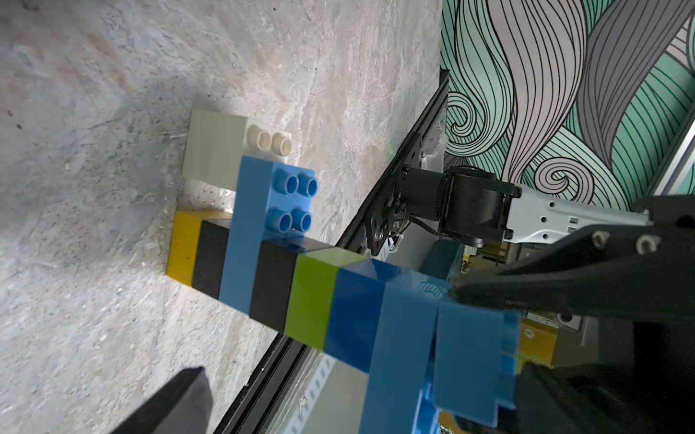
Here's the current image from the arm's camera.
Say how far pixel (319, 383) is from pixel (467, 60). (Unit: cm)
approximately 57.3 centimeters
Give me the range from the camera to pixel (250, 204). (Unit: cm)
approximately 14.3 centimeters
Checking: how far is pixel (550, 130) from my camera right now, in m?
approximately 0.610 meters
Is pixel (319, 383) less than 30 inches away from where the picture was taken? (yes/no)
yes
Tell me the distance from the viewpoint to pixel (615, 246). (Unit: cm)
approximately 10.3 centimeters
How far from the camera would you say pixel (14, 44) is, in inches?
approximately 4.1 inches
